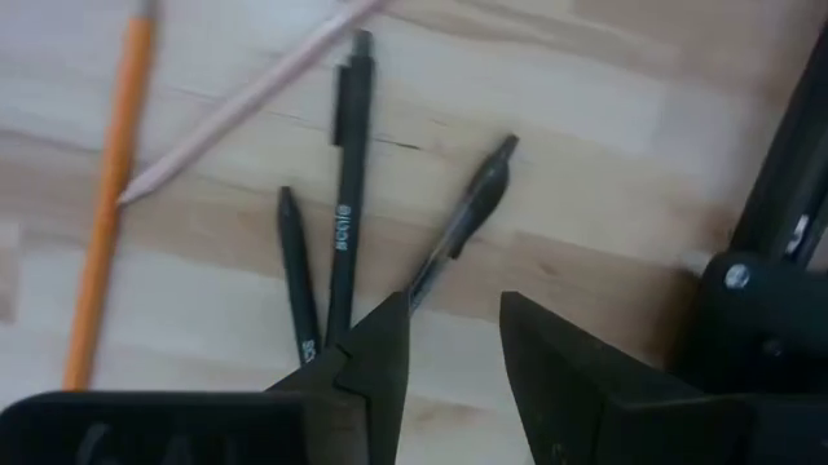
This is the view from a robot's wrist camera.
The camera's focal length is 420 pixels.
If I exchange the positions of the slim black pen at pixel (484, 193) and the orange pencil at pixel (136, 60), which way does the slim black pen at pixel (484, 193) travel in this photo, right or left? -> Left
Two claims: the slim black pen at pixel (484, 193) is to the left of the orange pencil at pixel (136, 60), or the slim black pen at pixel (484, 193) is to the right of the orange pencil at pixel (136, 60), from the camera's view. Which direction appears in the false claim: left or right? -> Left
